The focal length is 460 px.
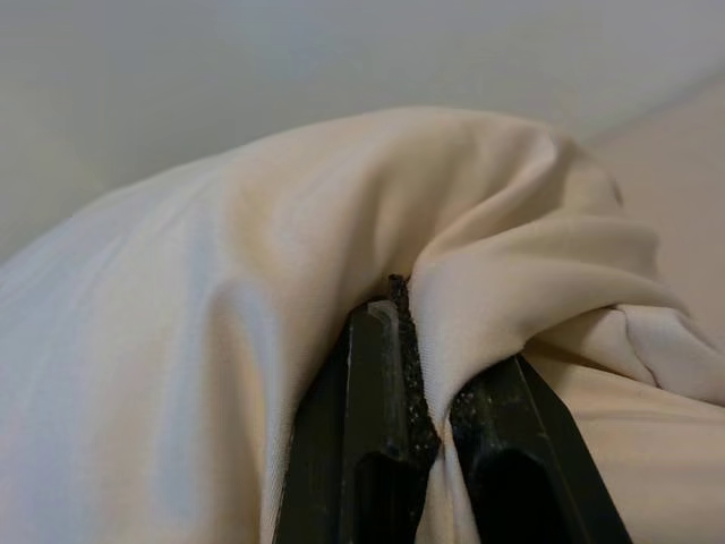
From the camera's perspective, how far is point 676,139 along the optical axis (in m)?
0.857

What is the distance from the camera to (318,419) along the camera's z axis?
0.065 m

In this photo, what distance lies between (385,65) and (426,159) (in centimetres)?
85.8

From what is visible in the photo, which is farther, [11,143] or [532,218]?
[11,143]

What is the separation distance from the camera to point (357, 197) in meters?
0.100

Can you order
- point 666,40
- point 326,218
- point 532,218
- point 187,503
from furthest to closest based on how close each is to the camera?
point 666,40 > point 532,218 > point 326,218 > point 187,503

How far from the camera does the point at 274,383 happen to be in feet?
0.226

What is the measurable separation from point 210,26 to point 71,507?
33.48 inches

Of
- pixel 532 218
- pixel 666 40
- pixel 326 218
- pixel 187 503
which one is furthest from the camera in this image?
pixel 666 40

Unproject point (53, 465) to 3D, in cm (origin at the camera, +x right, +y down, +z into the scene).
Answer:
(-5.3, 3.3, 7.8)

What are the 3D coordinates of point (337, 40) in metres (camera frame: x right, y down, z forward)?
(-0.058, -0.432, 0.877)

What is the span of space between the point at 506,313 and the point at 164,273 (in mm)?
71

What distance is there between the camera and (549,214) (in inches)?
4.81

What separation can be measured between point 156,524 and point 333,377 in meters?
0.032

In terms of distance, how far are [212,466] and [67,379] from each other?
4.5cm

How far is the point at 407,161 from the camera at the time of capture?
0.115 m

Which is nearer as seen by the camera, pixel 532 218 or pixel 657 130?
pixel 532 218

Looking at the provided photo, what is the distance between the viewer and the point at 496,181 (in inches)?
4.90

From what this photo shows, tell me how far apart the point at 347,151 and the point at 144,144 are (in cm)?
88.8

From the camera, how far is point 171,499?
6.6 cm

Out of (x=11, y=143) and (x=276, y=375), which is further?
(x=11, y=143)

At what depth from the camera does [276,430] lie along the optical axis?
0.066m

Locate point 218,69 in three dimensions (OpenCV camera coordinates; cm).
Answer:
(-26.7, -35.3, 82.2)
